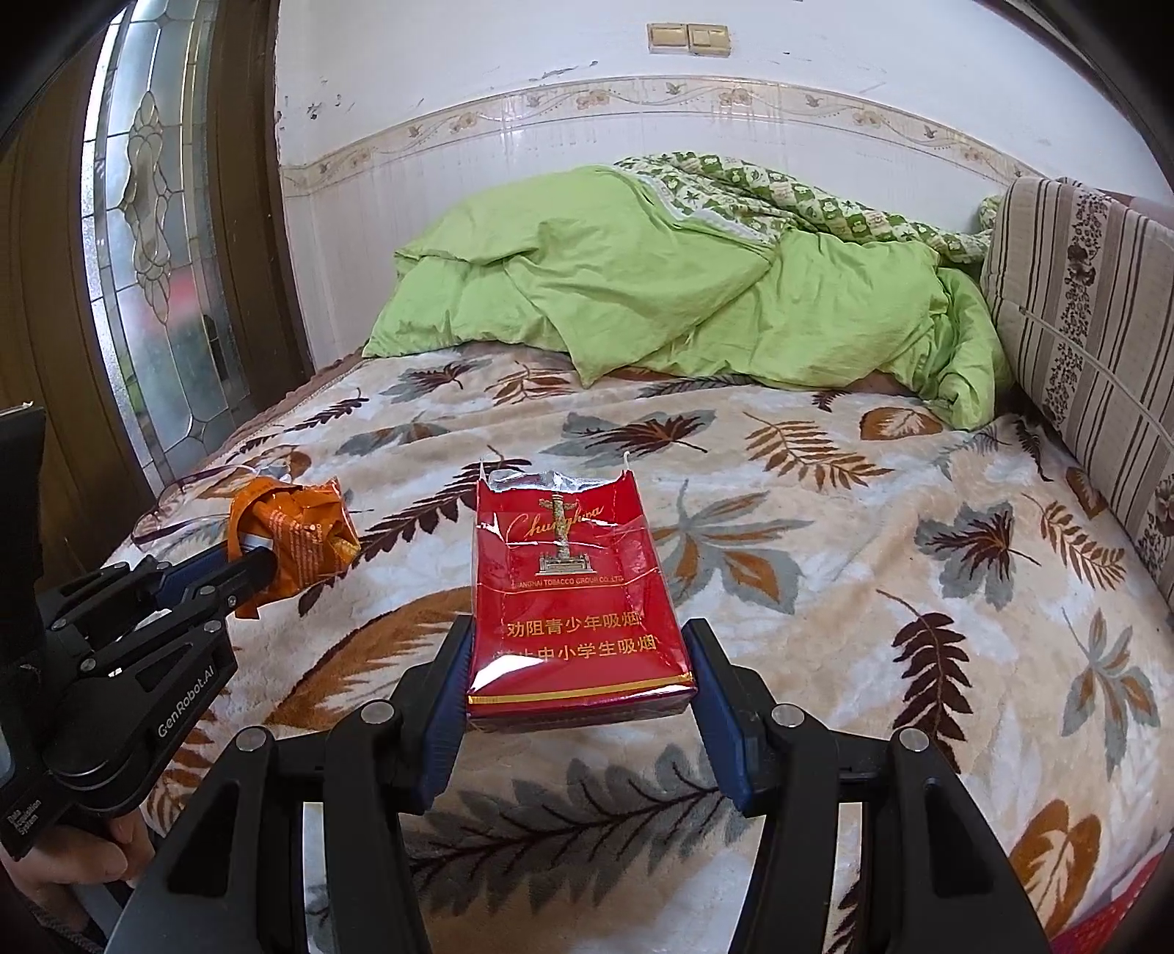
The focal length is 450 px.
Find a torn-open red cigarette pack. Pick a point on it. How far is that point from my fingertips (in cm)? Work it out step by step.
Where the fingertips would meet: pixel (582, 631), depth ≈ 12.9 cm
Torn-open red cigarette pack: pixel (573, 602), depth ≈ 11.2 cm
Forward = object depth − fingertip depth = 11.2 − 12.9 = -1.7 cm
Right of the fingertips ≈ -0.3 cm
Down from the fingertips ≈ -1.2 cm
Distance = √(forward² + right² + down²) = √((-1.7)² + (-0.3)² + (-1.2)²) = 2.1 cm
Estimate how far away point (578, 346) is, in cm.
56.0
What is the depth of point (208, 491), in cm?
40.8
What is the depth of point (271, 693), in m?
0.201
